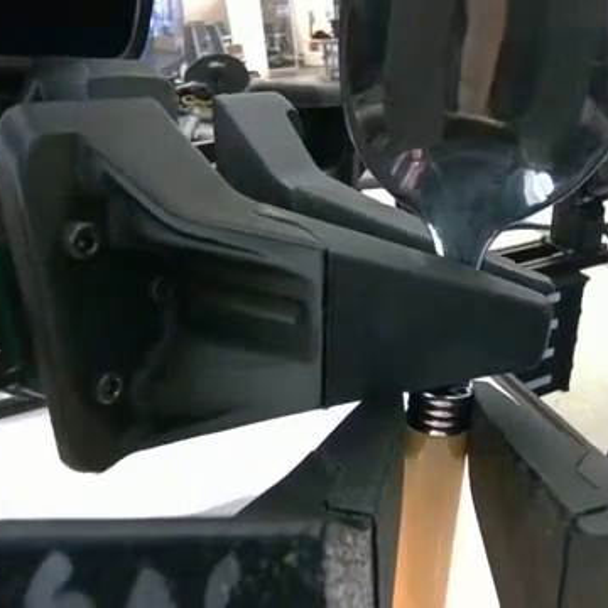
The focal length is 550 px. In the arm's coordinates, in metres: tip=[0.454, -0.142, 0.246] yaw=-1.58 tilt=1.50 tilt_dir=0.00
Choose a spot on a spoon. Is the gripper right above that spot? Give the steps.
Spoon: pixel (490, 102)
Where the gripper would land: (435, 404)
Offset right in the image ≈ 0.010 m
Offset up in the image ≈ 0.005 m
Image right, in the arm's axes = (cos(yaw), sin(yaw)) = (cos(-1.58), sin(-1.58)) = (-0.009, -1.000)
Image up, in the arm's axes = (-sin(yaw), cos(yaw)) = (1.000, -0.009)
Move = offset right × image right + offset up × image up = 0.010 × (-0.009, -1.000) + 0.005 × (1.000, -0.009) = (0.005, -0.010) m
Goal = tip + move = (0.454, -0.142) + (0.005, -0.010) = (0.459, -0.152) m
Length of the move = √(0.005² + (-0.010)²) = 0.011 m
Lined up (within 0.02 m)? 0.011 < 0.02, so yes
